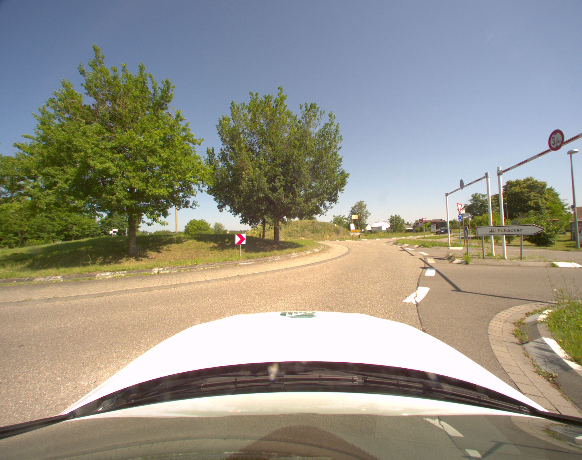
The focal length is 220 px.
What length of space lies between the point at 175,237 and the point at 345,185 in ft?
38.5

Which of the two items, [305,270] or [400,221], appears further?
[400,221]

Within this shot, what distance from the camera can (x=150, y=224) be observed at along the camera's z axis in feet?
31.3

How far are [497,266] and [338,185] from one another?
8.87m

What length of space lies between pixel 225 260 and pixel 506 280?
938 centimetres

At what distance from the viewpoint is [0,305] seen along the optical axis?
4.86 m

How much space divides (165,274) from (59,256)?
720 centimetres

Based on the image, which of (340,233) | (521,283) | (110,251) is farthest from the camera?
(340,233)

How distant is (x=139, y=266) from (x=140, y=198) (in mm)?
3299

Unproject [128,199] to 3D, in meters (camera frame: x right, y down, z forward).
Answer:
(-6.34, -1.08, 8.27)

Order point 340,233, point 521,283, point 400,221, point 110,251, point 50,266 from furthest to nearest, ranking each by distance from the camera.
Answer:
point 400,221 → point 340,233 → point 110,251 → point 50,266 → point 521,283

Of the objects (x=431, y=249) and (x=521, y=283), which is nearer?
(x=521, y=283)

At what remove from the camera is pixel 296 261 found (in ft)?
32.5

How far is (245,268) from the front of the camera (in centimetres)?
838

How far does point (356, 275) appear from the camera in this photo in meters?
7.18

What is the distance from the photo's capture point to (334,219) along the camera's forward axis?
71.2 m

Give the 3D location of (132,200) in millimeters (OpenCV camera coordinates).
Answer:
(-6233, -1050, 8363)

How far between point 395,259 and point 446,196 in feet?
29.0

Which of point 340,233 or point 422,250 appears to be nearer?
point 422,250

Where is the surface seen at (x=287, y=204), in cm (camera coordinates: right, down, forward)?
(-43, -135, 1230)

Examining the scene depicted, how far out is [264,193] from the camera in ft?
38.9

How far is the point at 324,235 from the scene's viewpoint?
45583mm

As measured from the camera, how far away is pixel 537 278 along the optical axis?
6.20m
